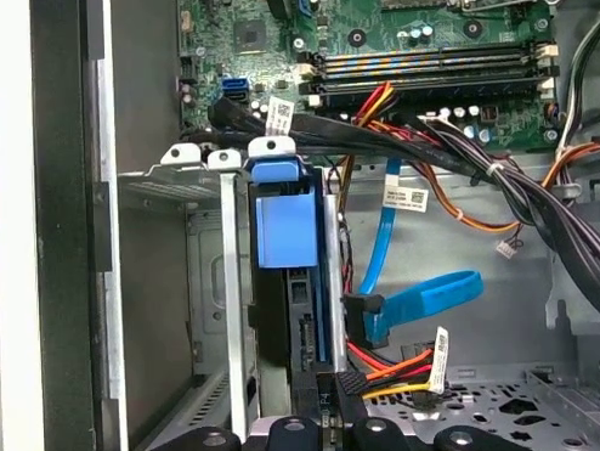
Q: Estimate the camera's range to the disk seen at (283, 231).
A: 17.5 cm
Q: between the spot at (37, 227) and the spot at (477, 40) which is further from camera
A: the spot at (477, 40)
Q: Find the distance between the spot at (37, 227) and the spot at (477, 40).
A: 27.8 cm
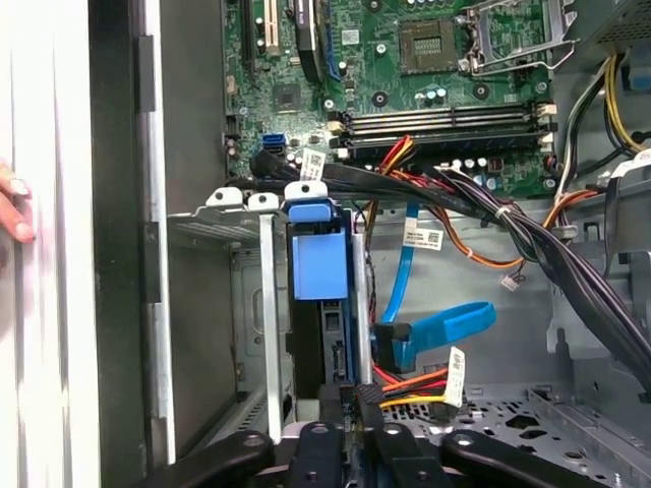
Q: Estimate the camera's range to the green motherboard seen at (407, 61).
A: 30.3 cm
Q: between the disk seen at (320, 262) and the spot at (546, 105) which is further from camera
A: the spot at (546, 105)
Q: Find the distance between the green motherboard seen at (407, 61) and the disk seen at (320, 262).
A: 21.4 cm
